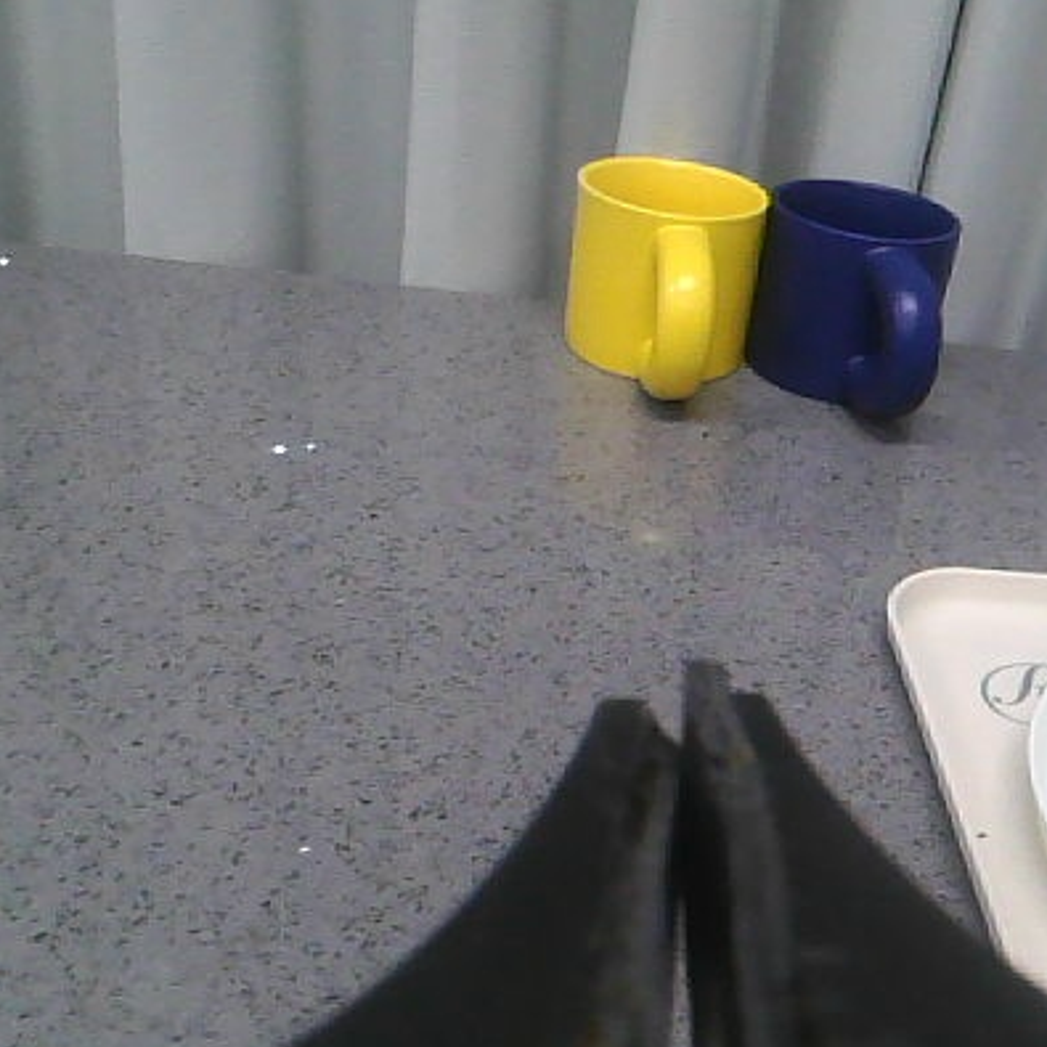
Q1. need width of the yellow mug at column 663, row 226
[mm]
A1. 84 mm.

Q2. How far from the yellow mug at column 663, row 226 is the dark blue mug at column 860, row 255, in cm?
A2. 8.6 cm.

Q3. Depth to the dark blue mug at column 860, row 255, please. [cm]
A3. 56.4 cm.

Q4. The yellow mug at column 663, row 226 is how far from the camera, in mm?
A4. 559 mm.

